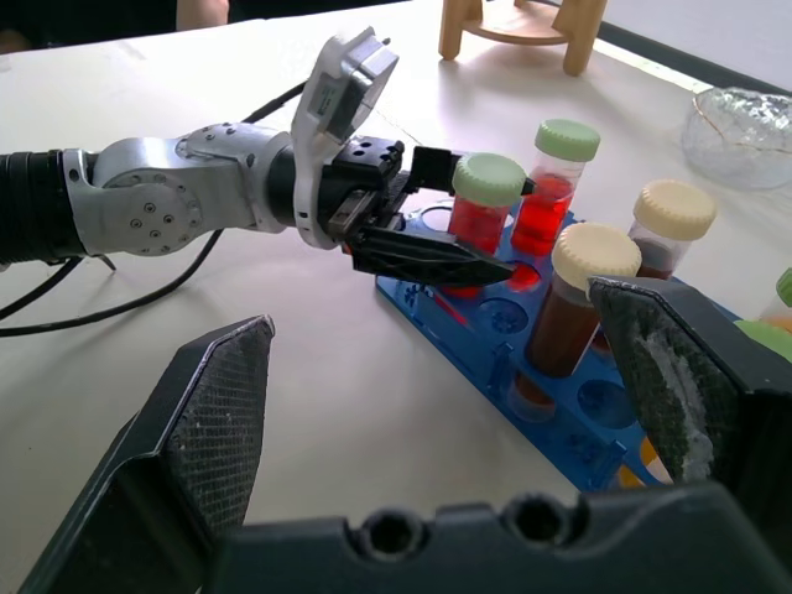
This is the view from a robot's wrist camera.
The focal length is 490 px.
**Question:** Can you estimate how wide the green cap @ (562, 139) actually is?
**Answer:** 3.1 centimeters

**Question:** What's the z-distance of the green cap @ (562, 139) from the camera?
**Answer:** 24.4 centimeters

